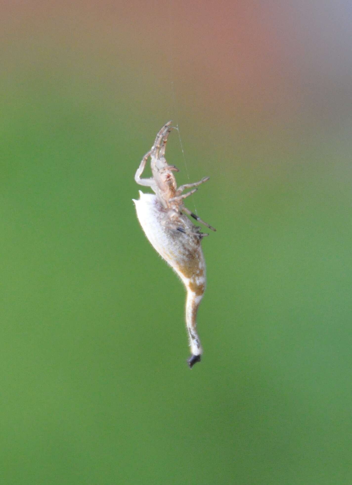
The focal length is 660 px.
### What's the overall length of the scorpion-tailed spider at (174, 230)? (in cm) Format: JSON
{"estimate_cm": 1.7}

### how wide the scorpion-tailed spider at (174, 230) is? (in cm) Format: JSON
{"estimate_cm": 0.4}

